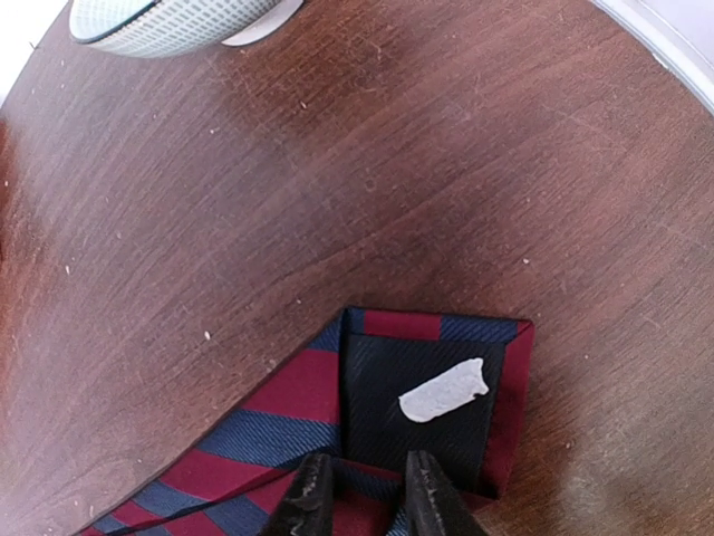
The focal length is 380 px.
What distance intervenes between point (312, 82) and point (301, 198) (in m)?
0.042

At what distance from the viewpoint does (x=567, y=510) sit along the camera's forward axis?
7.9 centimetres

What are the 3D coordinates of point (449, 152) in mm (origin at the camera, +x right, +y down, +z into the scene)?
(24, -32, 101)

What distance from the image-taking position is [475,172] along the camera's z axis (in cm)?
9.8

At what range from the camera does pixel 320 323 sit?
0.109 metres

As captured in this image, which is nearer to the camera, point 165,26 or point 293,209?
point 165,26

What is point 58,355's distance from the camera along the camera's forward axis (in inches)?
6.25

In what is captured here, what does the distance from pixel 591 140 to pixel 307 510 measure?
115 mm

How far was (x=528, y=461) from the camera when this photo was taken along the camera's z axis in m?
0.085

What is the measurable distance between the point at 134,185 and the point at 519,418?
0.170 metres

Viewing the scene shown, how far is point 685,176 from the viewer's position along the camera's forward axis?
7.8 centimetres

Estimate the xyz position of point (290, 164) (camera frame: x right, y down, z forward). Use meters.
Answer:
(-0.023, -0.032, 0.117)

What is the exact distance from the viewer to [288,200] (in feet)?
0.382

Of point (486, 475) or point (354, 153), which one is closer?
point (486, 475)

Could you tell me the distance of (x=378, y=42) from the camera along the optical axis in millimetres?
112

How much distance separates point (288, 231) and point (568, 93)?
0.095 meters

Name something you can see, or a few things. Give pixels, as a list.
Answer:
- tie (279, 413)
